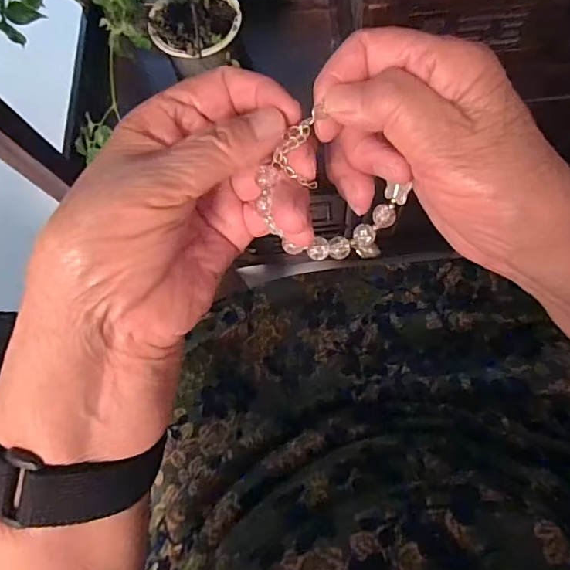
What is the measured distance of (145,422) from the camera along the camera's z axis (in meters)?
0.205

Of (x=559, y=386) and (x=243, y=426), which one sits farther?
(x=243, y=426)

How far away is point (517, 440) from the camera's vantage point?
368 millimetres

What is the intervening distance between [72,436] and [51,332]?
0.041m

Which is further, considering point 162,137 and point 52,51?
point 52,51

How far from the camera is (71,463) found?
0.194 meters

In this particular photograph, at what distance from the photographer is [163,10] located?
20.70 inches

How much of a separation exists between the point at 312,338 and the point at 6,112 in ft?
1.179

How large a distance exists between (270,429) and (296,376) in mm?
82

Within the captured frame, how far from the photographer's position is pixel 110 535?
21.9cm

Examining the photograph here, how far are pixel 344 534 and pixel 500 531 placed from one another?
0.072 m

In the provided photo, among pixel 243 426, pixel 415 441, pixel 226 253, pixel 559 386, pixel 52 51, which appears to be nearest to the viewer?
pixel 226 253

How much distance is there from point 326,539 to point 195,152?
19.3cm

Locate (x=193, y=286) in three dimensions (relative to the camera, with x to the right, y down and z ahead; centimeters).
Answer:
(-3.5, -0.2, 19.7)

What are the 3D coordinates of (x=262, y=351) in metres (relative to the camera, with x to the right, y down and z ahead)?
(-0.019, 0.059, 0.490)

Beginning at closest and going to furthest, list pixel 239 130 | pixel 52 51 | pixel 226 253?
pixel 239 130 < pixel 226 253 < pixel 52 51

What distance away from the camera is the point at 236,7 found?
0.535 metres

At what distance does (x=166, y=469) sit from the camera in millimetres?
428

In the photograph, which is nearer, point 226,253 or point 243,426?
point 226,253

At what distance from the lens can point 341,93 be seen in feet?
0.564

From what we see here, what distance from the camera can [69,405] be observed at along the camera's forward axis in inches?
7.37

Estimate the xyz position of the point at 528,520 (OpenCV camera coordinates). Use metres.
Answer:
(0.112, 0.104, 0.233)

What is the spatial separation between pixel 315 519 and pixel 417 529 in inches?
2.16
